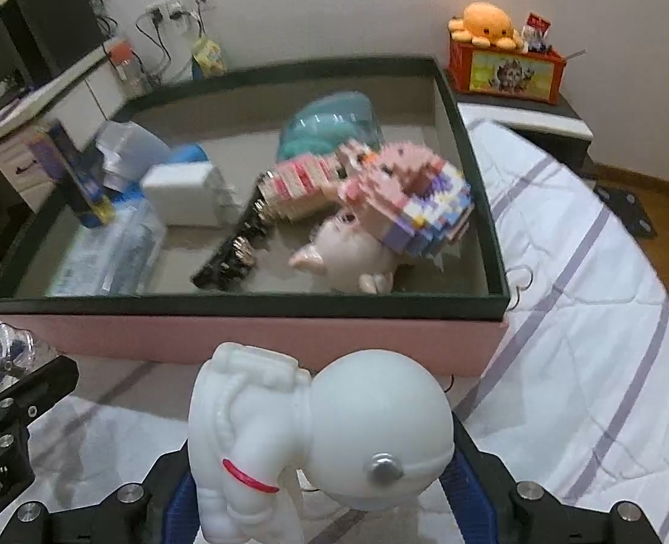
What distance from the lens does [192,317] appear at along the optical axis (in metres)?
0.14

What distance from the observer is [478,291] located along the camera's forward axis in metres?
0.15

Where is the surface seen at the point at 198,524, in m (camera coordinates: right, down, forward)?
(-0.036, 0.065, 0.077)

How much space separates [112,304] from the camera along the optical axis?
0.14 metres

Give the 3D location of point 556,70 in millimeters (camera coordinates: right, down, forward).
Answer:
(633, -607, 829)

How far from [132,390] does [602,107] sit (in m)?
1.59

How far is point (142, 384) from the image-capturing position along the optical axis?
0.17 metres

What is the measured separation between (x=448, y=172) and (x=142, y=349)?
6.59 inches

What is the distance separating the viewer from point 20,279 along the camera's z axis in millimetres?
183

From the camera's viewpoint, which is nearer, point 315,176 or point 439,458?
point 439,458

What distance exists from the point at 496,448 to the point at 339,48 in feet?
4.12

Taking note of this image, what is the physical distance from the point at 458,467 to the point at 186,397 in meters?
0.13

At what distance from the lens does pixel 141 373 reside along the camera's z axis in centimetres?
17.5

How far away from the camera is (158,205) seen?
218 mm

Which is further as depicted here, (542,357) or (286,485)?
(542,357)

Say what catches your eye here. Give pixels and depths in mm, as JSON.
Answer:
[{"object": "white astronaut", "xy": [316, 437], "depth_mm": 80}, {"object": "orange plush octopus", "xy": [489, 21], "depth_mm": 780}, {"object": "bed", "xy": [577, 346], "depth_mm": 155}]

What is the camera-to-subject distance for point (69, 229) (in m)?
0.23
